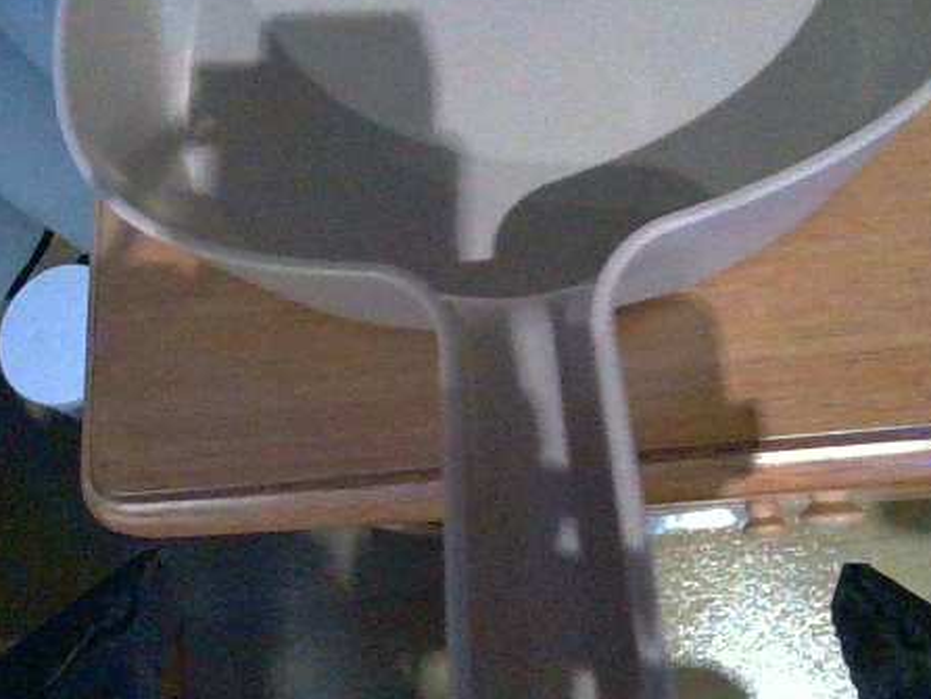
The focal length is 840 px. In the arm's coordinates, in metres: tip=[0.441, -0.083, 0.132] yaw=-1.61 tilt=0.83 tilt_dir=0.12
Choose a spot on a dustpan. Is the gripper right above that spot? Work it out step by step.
Dustpan: pixel (491, 69)
Where the gripper would land: (511, 603)
Error right in the picture ≈ -0.008 m
Error up in the picture ≈ 0.150 m
Picture right, in the arm's axes = (cos(yaw), sin(yaw)) = (cos(-1.61), sin(-1.61)) = (-0.039, -0.999)
Picture up, in the arm's axes = (-sin(yaw), cos(yaw)) = (0.999, -0.039)
Move = error right × picture right + error up × picture up = -0.008 × (-0.039, -0.999) + 0.150 × (0.999, -0.039) = (0.150, 0.002) m
Goal = tip + move = (0.441, -0.083) + (0.150, 0.002) = (0.591, -0.081) m
Distance to move = √(0.150² + 0.002²) = 0.150 m
Lined up (within 0.02 m)? 0.150 ≥ 0.02, so no
